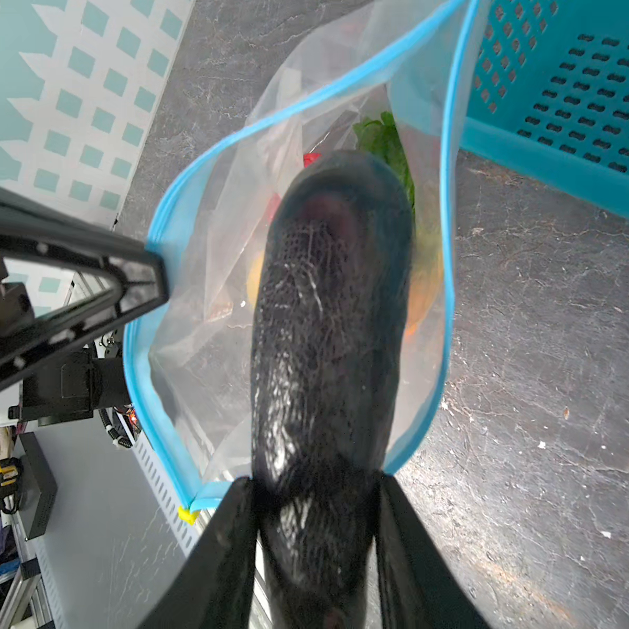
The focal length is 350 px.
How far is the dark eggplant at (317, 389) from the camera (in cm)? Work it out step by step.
Physical size ≈ 3.6 cm
Endpoints: (251, 381), (395, 399)
Size in pixels = √((395 − 251)² + (399 − 381)²) = 145 px
Distance from the camera = focal length × physical size / size in pixels = 350 × 3.6 / 145 = 8.7 cm
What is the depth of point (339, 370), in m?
0.079
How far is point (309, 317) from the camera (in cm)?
8.0
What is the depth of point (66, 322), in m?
0.108
